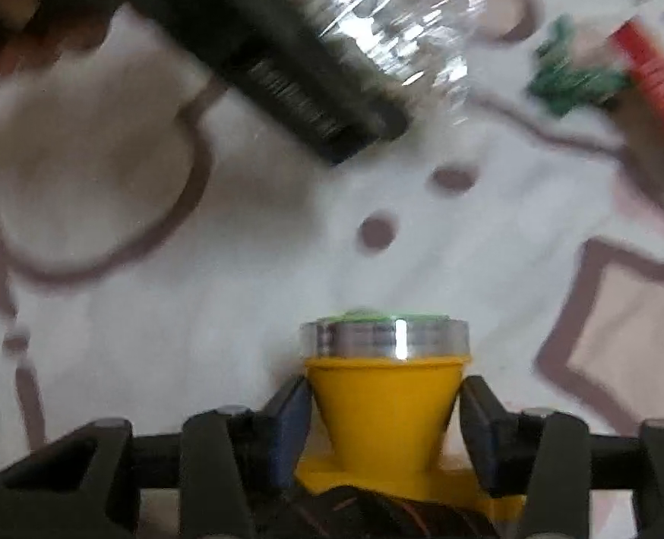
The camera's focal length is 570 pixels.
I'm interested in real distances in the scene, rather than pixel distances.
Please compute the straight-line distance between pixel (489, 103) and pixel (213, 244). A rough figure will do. Around 15 cm.
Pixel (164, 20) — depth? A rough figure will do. Around 12 cm.
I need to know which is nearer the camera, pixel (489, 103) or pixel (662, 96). Pixel (662, 96).
